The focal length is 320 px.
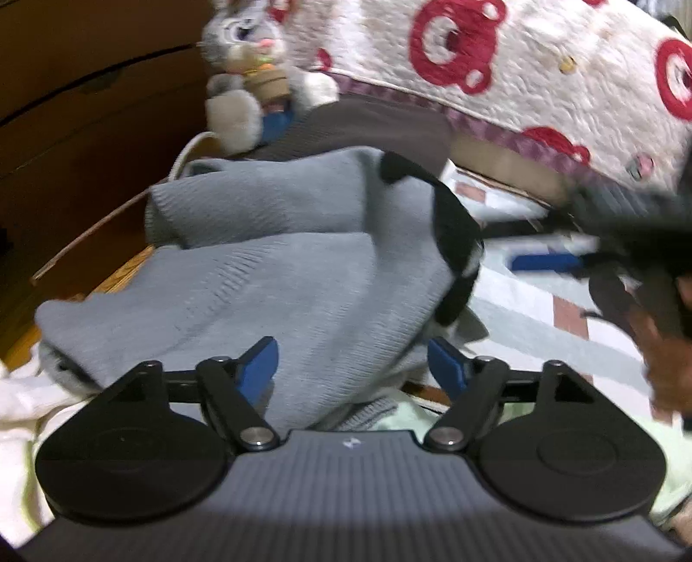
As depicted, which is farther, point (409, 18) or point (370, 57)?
point (370, 57)

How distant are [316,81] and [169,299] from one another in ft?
1.82

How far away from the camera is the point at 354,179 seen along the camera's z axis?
0.30 m

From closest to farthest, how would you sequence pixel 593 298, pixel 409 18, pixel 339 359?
1. pixel 339 359
2. pixel 593 298
3. pixel 409 18

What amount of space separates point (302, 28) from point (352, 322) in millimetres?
773

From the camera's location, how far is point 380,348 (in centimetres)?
19.5

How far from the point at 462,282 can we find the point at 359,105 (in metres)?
0.43

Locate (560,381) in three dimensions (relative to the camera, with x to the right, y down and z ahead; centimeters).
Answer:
(6.3, 3.4, 7.8)

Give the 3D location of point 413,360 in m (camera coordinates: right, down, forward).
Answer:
(0.045, 0.065, 0.221)

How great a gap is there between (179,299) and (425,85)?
0.67 meters

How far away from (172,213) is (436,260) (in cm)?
23.3

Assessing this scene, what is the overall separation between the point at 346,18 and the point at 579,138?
0.58 m

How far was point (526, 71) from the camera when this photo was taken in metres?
0.51

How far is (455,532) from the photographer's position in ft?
0.12

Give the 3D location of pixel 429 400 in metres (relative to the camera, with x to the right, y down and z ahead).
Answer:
(0.079, 0.130, 0.295)

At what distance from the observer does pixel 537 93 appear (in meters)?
0.53

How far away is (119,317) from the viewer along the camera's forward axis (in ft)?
0.64

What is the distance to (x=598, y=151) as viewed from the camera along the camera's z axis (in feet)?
1.72

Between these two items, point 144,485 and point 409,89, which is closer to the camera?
point 144,485

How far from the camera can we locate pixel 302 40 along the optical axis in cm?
64.4

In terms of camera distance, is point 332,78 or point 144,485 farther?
point 332,78

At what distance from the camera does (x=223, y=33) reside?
49.0cm

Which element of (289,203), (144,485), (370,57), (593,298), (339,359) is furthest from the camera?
(370,57)
